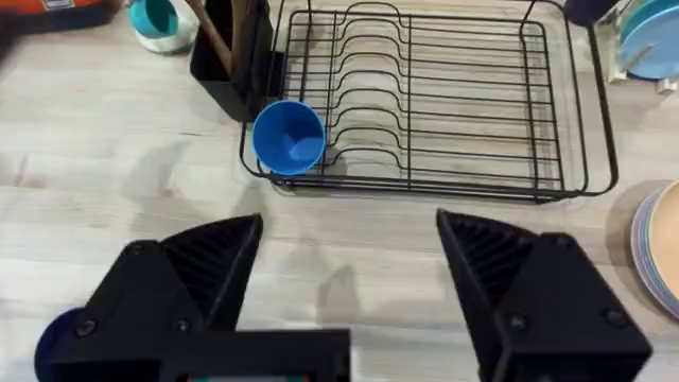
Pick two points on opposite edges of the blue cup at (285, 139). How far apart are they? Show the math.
Actual size ~ 7.6 cm
Edges: (262, 163), (313, 112)
Apparent size = sqrt((313 - 262)**2 + (163 - 112)**2) = 72 px
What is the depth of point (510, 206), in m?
0.48
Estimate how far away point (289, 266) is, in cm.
46.3
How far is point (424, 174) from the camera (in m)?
0.50
